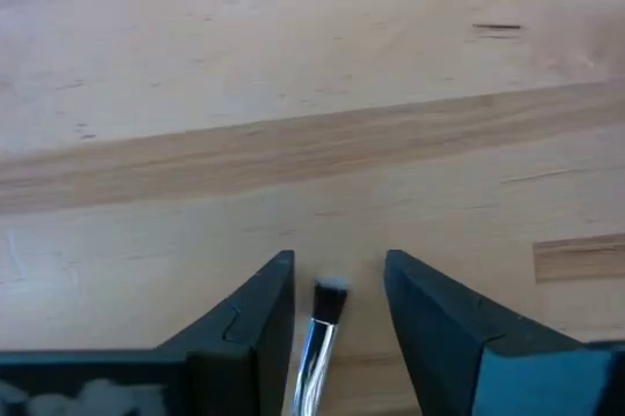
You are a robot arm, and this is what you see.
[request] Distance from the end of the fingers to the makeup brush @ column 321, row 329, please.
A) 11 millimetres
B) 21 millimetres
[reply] B
